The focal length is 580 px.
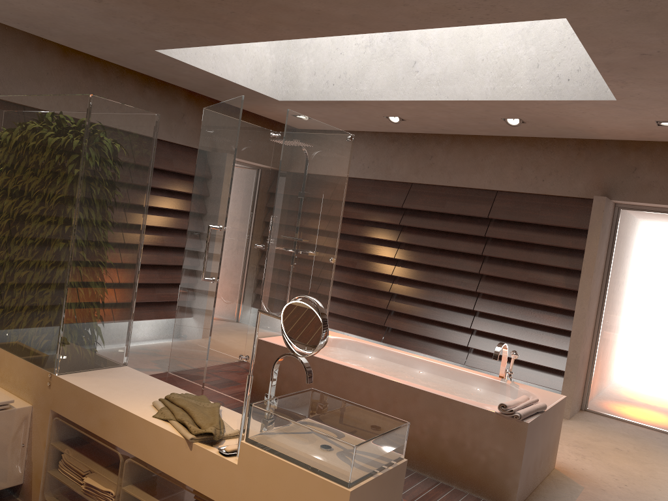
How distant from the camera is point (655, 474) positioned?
13.4 feet

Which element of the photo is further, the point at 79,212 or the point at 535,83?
the point at 535,83

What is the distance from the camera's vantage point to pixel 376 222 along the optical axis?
666 centimetres

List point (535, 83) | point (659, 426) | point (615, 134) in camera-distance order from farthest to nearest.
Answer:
1. point (659, 426)
2. point (615, 134)
3. point (535, 83)

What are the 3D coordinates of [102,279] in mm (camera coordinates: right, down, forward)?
(-1031, 129, 2580)

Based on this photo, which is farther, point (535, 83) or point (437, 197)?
point (437, 197)

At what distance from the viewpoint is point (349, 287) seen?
22.3 feet

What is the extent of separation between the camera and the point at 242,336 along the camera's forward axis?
5485 mm

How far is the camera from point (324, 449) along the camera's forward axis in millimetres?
1684

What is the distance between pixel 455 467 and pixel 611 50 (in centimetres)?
244

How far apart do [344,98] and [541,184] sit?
6.93 ft

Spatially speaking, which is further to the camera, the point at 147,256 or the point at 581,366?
the point at 147,256

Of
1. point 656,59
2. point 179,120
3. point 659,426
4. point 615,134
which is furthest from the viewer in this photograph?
point 179,120

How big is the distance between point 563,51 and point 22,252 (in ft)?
11.8

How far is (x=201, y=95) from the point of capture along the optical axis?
6.04 metres

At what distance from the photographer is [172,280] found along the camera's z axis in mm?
6001

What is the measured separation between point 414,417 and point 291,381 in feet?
3.17

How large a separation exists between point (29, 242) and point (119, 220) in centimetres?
44

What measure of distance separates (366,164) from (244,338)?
2.53 m

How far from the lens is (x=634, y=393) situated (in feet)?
17.5

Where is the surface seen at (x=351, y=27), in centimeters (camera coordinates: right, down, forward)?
(9, -122, 318)

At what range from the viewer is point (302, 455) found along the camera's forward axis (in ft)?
5.67

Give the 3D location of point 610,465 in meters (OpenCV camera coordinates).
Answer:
(1.98, 1.54, 4.14)
